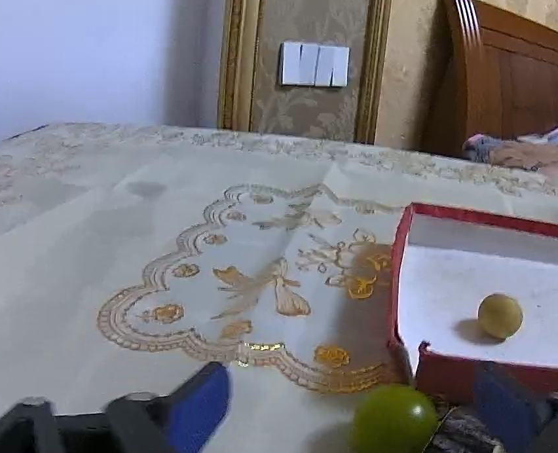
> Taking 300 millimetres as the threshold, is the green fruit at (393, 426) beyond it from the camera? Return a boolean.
False
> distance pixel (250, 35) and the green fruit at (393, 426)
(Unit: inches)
34.8 inches or so.
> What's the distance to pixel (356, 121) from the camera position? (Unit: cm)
Approximately 115.2 centimetres.
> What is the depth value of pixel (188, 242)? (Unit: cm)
36.6 centimetres or so.
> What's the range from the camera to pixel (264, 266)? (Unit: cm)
The depth is 33.6 centimetres.
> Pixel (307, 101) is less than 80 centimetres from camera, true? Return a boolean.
False
